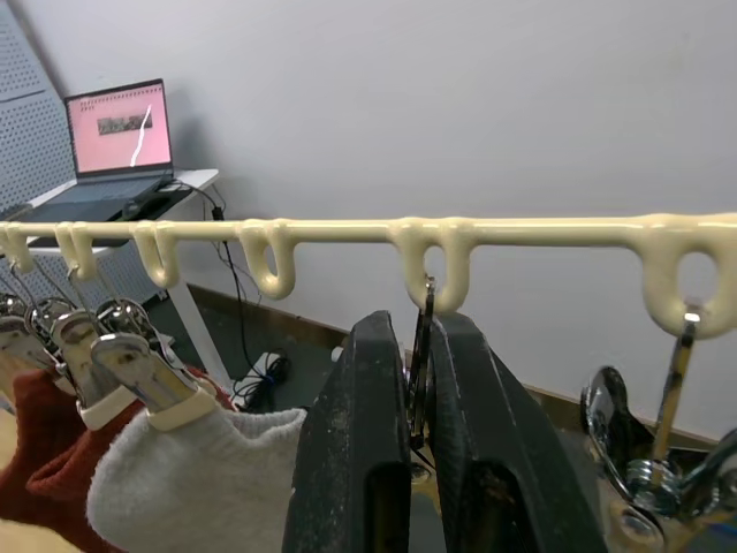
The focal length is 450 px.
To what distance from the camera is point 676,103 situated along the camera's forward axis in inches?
25.19

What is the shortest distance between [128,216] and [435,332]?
99.7 centimetres

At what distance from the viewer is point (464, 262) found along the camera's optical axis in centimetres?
9.3

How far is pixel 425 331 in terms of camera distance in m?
0.090

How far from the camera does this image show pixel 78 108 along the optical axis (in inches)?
45.78

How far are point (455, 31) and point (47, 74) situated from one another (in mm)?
1310

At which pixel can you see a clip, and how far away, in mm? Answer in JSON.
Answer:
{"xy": [422, 346], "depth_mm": 90}

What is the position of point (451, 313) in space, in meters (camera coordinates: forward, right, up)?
(0.090, 0.016, -0.008)

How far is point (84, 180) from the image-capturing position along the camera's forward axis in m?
1.188

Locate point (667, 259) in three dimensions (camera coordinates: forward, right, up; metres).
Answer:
(0.080, 0.053, 0.003)

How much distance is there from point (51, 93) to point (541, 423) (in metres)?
1.729

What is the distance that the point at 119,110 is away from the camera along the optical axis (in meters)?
1.120

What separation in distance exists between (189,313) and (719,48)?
3.632 feet

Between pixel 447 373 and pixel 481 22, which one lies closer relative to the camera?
pixel 447 373

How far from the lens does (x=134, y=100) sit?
43.32 inches

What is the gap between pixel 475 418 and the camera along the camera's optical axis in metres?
0.064
